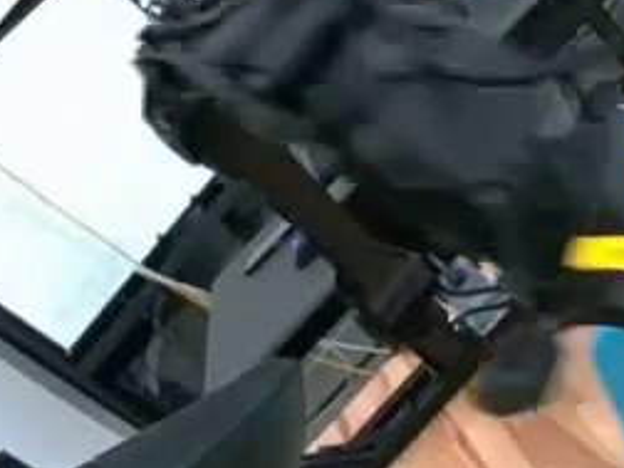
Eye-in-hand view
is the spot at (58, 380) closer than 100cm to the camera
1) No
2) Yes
1) No
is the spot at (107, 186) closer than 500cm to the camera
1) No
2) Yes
2) Yes
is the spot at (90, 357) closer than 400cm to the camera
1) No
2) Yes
2) Yes
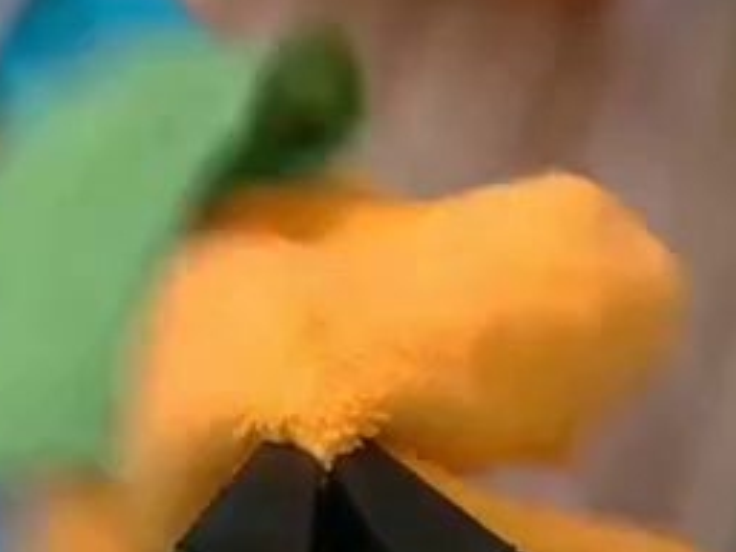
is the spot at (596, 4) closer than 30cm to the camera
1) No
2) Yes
1) No
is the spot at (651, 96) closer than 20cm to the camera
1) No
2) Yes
1) No
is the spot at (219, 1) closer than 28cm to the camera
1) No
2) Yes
1) No
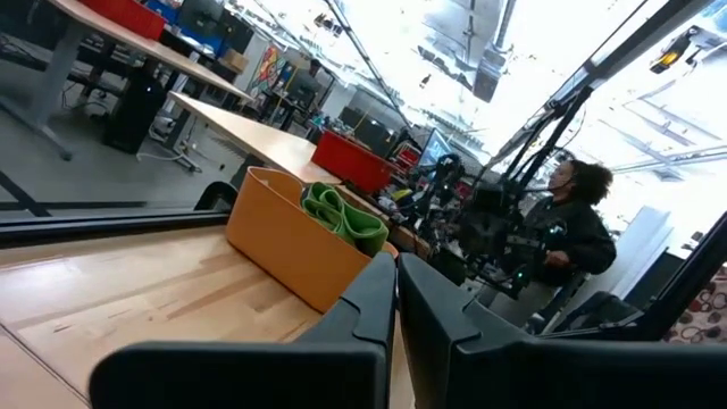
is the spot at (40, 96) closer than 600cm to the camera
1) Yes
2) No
1) Yes
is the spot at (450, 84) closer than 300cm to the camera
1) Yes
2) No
2) No
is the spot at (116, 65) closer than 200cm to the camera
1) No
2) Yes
1) No
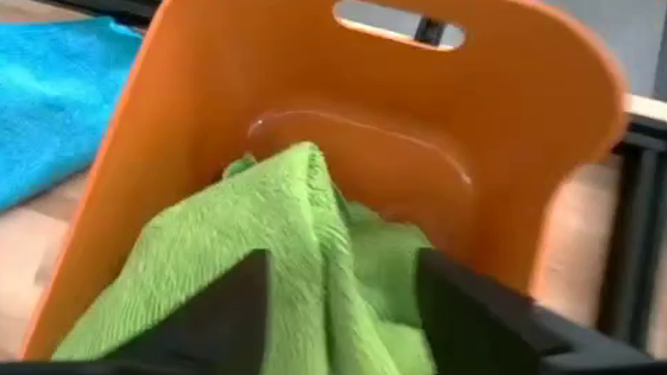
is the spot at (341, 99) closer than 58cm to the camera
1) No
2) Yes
2) Yes
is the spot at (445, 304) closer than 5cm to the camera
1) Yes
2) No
2) No
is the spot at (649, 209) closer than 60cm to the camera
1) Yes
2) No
1) Yes
